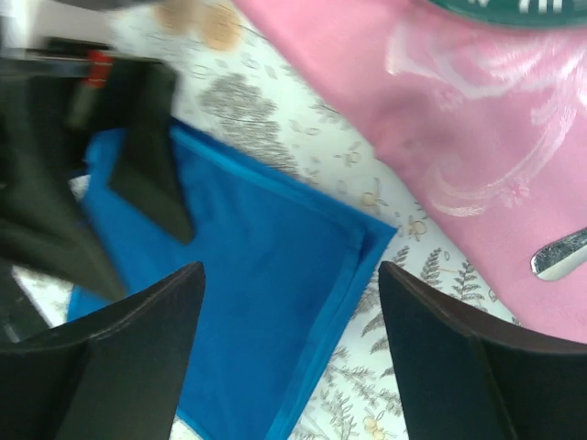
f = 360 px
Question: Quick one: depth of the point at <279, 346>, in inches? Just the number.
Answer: 10.1

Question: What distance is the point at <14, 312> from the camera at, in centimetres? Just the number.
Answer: 40.6

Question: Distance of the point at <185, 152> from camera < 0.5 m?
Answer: Yes.

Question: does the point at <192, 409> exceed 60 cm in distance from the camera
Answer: No.

